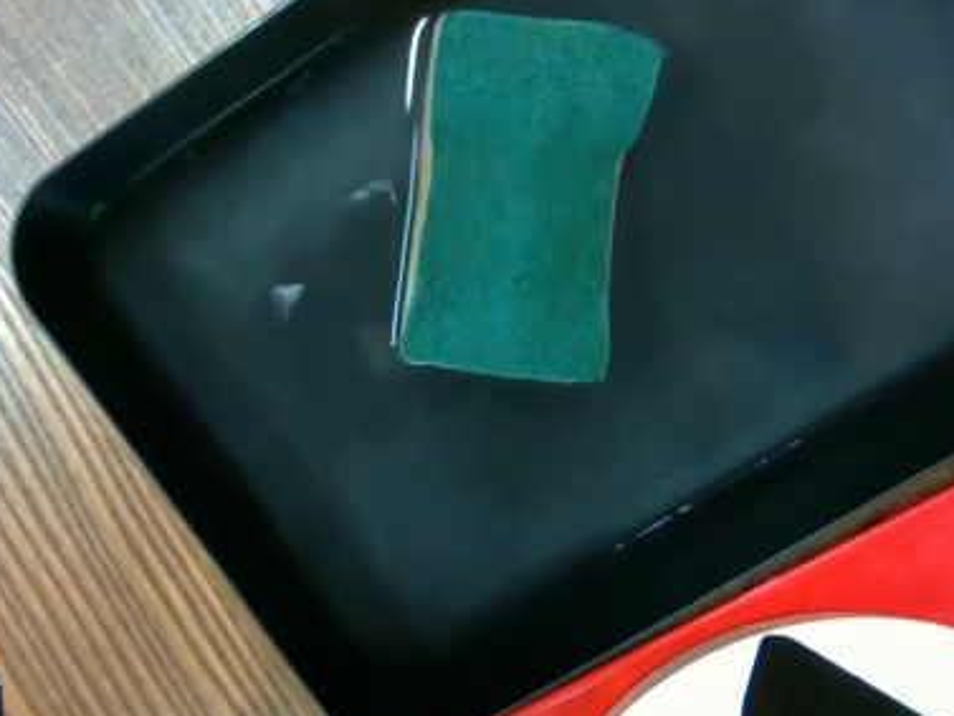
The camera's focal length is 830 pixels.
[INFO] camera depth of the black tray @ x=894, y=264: 23.7 centimeters
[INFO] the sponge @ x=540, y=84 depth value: 20.3 centimeters
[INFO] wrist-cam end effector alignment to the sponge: right: 4.3 centimeters / up: 5.2 centimeters
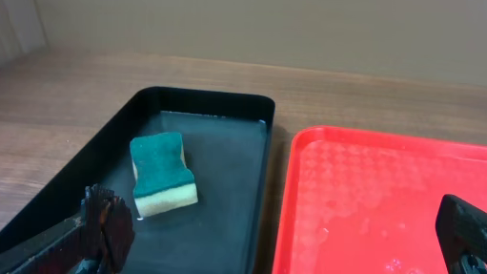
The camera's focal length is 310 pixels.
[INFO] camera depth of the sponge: 27.9 centimeters
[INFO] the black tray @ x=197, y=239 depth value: 27.1 centimeters
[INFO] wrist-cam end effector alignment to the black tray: left: 7.5 centimeters / down: 15.4 centimeters
